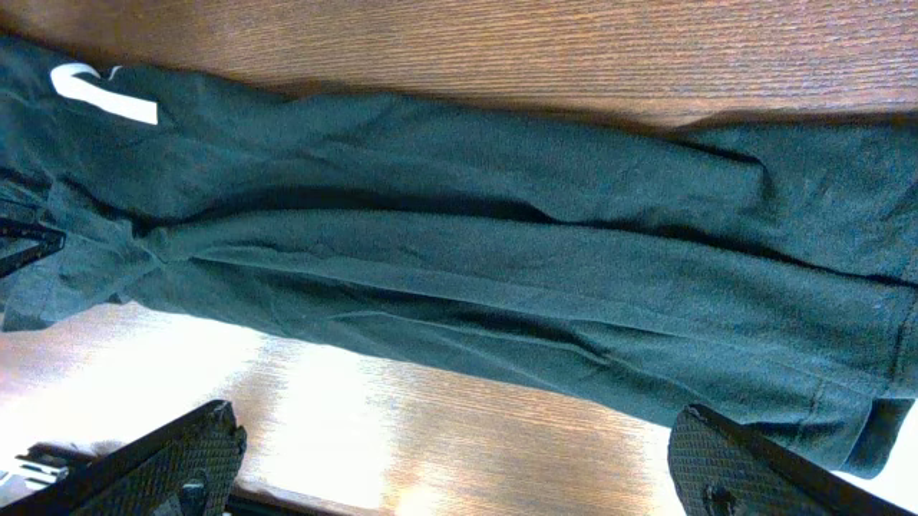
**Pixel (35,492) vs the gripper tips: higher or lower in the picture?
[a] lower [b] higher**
a

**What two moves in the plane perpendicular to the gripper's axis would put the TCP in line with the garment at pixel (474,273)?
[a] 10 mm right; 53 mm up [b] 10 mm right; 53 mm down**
b

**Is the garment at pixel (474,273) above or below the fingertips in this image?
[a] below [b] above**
b

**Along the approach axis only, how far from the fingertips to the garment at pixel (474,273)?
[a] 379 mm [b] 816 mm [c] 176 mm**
c

